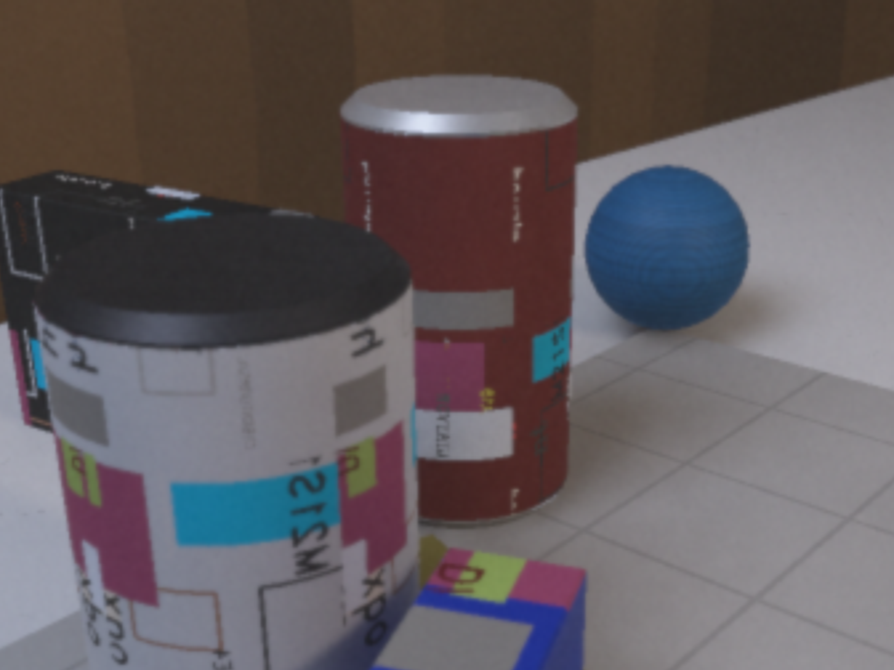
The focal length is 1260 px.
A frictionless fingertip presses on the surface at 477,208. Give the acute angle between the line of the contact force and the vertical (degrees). 90°
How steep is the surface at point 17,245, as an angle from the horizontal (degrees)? 90°
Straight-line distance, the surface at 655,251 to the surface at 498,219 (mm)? 162 millimetres
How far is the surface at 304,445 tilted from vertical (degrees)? 0°
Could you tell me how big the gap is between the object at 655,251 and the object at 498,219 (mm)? 96 millimetres
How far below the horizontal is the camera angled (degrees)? 21°
